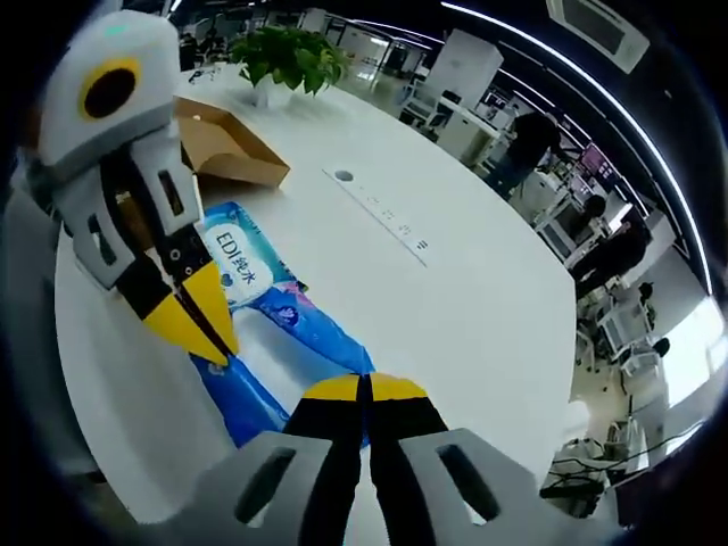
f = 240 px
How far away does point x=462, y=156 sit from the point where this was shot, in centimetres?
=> 260.2 centimetres
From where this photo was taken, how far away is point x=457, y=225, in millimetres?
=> 506 millimetres
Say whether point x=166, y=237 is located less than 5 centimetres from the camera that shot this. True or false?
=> false
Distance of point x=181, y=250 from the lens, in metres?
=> 0.089 metres
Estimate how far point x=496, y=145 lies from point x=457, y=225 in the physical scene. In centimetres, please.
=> 254.1 centimetres
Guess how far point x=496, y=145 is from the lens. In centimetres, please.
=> 221.1 centimetres
